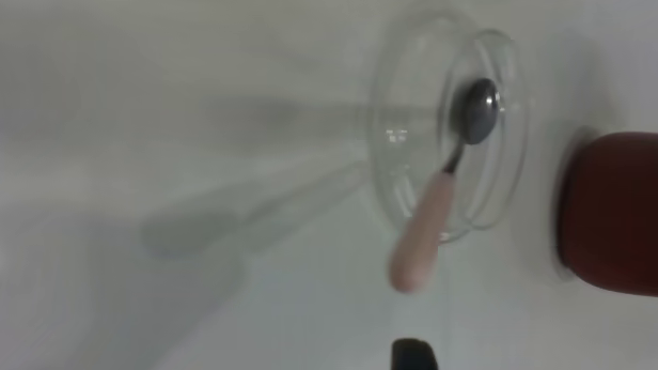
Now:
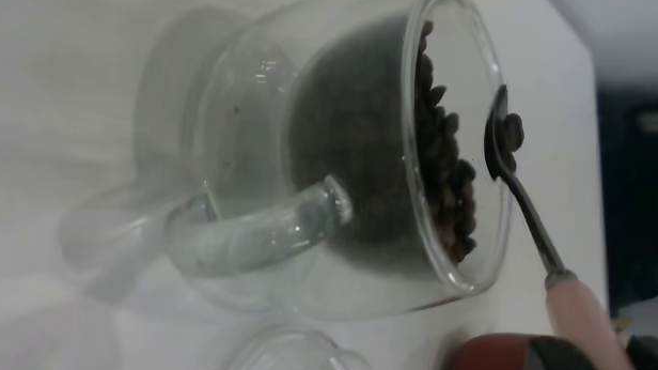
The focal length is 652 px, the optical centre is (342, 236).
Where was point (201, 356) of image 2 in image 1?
[393, 10]
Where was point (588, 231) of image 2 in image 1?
out of view
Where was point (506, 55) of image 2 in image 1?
out of view
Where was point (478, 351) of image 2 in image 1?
[613, 142]
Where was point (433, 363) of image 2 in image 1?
[566, 148]
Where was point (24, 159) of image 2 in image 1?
out of view
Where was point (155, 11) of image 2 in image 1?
out of view
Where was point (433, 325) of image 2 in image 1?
[572, 114]
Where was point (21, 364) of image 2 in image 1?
out of view
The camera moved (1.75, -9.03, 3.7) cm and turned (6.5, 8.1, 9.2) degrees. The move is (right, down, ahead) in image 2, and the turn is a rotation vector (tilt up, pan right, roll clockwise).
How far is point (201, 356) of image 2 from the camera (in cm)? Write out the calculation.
Match in image 1: (393, 10)
Lens distortion: small
Corrected for the turn = (393, 10) rotated by (-6.5, -8.1, -9.2) degrees = (271, 92)
Disparity in y = 92 - 356 = -264 px
Pixels from centre = 92 - 236 = -144 px
Depth = (focal length * move down - pixels from centre * move ahead) / disparity = (652 * (-9.03) - (-144) * 3.7) / (-264) = (-5887.56 - (-532.8)) / (-264) = -5354.76 / (-264) = 20.3 cm
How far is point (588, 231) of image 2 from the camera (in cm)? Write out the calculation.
Match in image 1: out of view, so can't triangulate
Depth by eye ~ 74.9 cm
